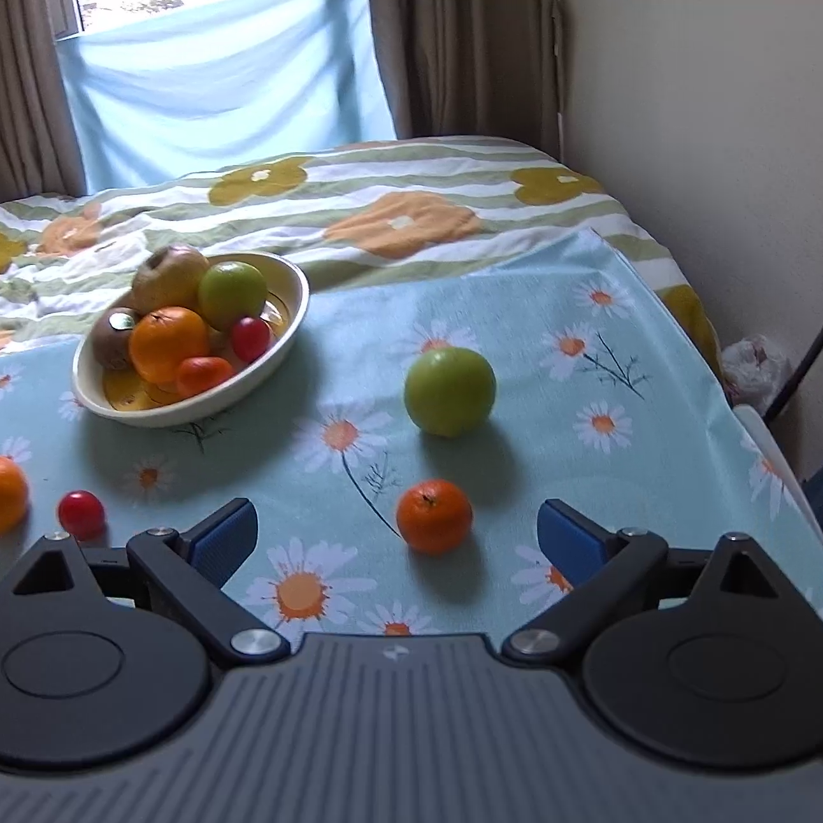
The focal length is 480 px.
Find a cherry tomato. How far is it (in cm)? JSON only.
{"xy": [81, 513], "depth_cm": 22.6}
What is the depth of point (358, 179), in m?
1.010
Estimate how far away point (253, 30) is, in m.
1.145
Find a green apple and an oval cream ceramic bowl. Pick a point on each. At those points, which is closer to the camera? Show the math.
Green apple: pixel (452, 383), depth ≈ 25.1 cm
Oval cream ceramic bowl: pixel (286, 280), depth ≈ 36.7 cm
Compare the depths: 25.1 < 36.7
Closer to the camera: green apple
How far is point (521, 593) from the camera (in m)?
0.205
